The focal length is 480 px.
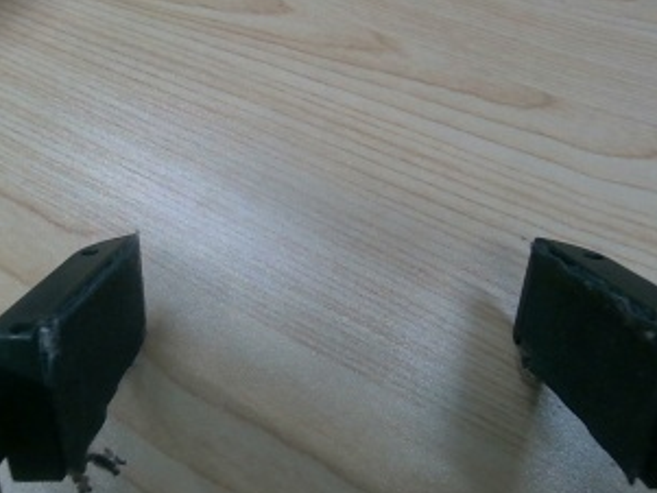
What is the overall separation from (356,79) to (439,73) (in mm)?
25

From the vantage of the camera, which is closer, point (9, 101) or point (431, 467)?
point (431, 467)

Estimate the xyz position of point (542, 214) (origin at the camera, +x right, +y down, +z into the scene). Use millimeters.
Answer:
(52, -8, 121)

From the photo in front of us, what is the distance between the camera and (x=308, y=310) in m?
0.105

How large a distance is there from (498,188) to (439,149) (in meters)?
0.018

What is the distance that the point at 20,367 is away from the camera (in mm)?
57

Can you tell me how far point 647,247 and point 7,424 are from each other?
13.4 cm

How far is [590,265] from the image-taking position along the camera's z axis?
0.261 ft

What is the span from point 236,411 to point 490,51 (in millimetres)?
126

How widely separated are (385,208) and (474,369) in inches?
1.66

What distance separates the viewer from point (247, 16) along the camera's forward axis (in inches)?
5.84

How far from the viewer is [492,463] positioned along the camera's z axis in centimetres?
9.4

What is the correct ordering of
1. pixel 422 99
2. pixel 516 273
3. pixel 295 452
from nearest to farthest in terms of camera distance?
pixel 295 452 < pixel 516 273 < pixel 422 99

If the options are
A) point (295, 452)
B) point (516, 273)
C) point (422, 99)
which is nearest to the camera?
point (295, 452)

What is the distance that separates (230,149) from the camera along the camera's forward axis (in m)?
0.123

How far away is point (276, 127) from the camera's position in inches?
5.04

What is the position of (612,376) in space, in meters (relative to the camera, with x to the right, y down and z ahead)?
(0.040, 0.018, 0.071)

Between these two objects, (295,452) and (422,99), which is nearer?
(295,452)

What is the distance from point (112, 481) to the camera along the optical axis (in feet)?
0.281

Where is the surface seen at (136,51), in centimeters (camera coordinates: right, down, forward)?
(-5.8, -5.9, 13.8)

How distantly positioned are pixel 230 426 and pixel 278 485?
14mm

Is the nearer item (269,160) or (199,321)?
(199,321)

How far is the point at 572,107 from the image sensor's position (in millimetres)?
139
